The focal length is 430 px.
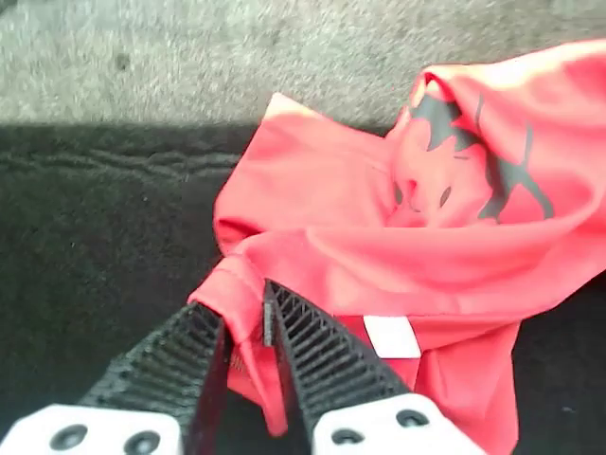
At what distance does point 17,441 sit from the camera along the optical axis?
2.69 inches

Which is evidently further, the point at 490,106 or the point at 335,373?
the point at 490,106

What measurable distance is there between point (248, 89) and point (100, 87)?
3.23 inches

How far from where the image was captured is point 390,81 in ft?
0.706

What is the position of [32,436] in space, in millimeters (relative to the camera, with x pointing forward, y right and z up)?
(69, -42, -35)

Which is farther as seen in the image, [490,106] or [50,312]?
[50,312]

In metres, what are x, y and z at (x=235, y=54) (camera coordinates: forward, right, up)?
(0.224, -0.030, 0.087)

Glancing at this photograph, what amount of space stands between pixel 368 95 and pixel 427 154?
4.9 centimetres

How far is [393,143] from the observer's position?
203 millimetres

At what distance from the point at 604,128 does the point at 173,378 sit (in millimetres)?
175

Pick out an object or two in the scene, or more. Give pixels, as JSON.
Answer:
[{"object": "red shirt", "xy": [398, 217]}]

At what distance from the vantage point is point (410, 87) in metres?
0.215

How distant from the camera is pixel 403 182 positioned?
0.192 meters

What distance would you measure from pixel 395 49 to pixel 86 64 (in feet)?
0.538

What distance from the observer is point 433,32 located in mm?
210

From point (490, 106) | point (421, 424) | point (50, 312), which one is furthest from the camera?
point (50, 312)

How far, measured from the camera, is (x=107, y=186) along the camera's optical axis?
240 mm

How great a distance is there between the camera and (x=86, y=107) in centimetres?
23.7
